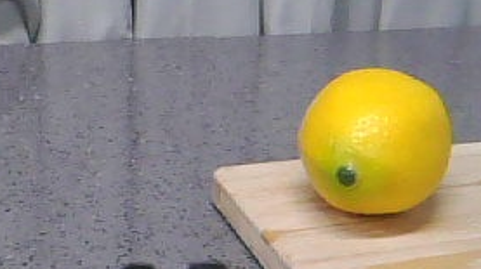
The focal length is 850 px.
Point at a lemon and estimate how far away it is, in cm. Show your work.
Pixel: (377, 129)
Edge pixels: (299, 135), (450, 146)
Apparent span = √((450 − 299)² + (146 − 135)²) = 151 px
True span ≈ 6.5 cm
Distance = focal length × true span / apparent span = 850 × 6.5 / 151 = 36.6 cm
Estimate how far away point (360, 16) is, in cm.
81.8
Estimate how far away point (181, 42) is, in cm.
74.0
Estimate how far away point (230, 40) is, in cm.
75.1
